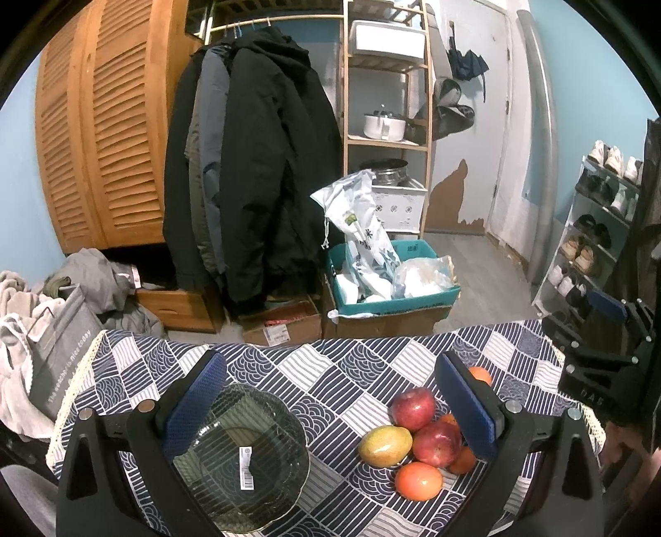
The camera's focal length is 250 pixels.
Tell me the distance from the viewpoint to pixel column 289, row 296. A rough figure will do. By my estimate, pixel column 289, row 296 is 37 inches from the camera.
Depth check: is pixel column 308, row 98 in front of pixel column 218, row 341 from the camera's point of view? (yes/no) Yes.
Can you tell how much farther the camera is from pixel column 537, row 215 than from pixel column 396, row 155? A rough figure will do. Relative to the camera, pixel column 537, row 215 is deeper than pixel column 396, row 155 by 11 inches.
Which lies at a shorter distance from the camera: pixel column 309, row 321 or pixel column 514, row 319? In the comparison between pixel column 309, row 321 and pixel column 514, row 319, the closer to the camera is pixel column 309, row 321.
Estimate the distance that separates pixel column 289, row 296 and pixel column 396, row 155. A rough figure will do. Pixel column 289, row 296 and pixel column 396, row 155 are 30 inches apart.
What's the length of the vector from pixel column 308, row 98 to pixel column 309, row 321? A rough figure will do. The straight-line distance between pixel column 308, row 98 and pixel column 309, row 321 is 30 inches.
